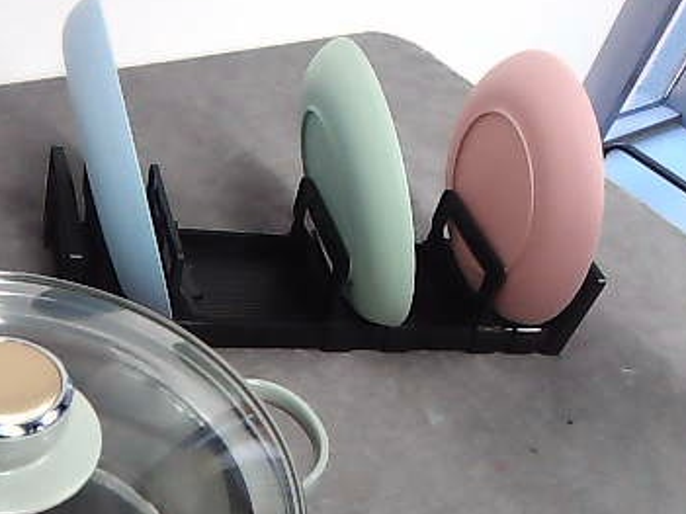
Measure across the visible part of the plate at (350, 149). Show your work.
Actual size ≈ 19.1 cm
Edge pixels: (324, 47), (393, 324)
Size in the image = √((393 - 324)² + (324 - 47)²) = 285 px
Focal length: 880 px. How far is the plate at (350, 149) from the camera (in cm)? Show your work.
Depth = focal length · actual size / size in the image = 880 · 19.1 / 285 = 59.0 cm
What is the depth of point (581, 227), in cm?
59.6
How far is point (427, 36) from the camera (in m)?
1.24
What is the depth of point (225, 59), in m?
0.96
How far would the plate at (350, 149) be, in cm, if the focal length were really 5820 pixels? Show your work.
Depth = focal length · actual size / size in the image = 5820 · 19.1 / 285 = 390.0 cm
